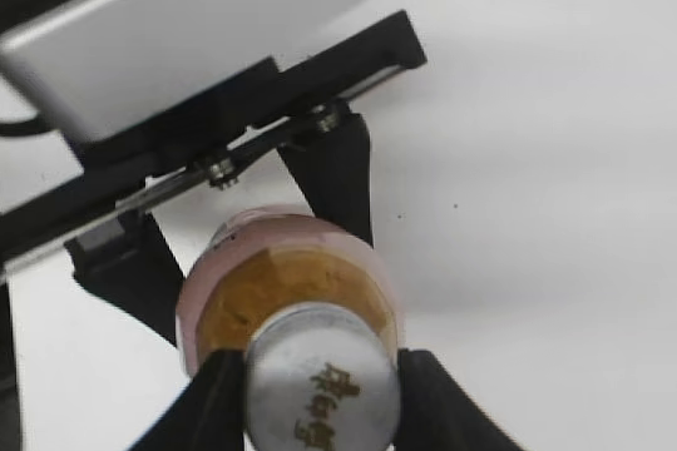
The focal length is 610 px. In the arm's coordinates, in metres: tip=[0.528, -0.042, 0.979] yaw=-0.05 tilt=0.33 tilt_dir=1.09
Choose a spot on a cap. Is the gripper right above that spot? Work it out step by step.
Cap: pixel (322, 410)
Going straight down, the gripper lands at: (322, 398)
Offset right in the image ≈ -0.003 m
Offset up in the image ≈ 0.006 m
Image right, in the arm's axes = (cos(yaw), sin(yaw)) = (cos(-0.05), sin(-0.05)) = (0.999, -0.050)
Image up, in the arm's axes = (-sin(yaw), cos(yaw)) = (0.050, 0.999)
Move = offset right × image right + offset up × image up = -0.003 × (0.999, -0.050) + 0.006 × (0.050, 0.999) = (-0.003, 0.006) m
Target = tip + move = (0.528, -0.042) + (-0.003, 0.006) = (0.525, -0.036) m
Distance to move = √((-0.003)² + 0.006²) = 0.007 m
Lined up (within 0.02 m)? 0.007 < 0.02, so yes
